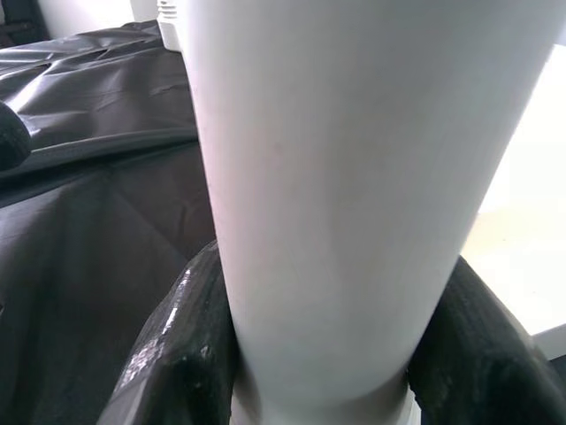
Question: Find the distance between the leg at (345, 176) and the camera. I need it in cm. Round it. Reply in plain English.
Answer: Approximately 5 cm.

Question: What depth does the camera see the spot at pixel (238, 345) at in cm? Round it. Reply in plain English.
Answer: Roughly 7 cm.

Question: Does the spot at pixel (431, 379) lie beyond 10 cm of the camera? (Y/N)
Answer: N.

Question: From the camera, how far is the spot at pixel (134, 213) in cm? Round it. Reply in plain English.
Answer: Approximately 22 cm.

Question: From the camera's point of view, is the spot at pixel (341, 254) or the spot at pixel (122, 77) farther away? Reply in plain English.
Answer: The spot at pixel (122, 77) sits farther back.

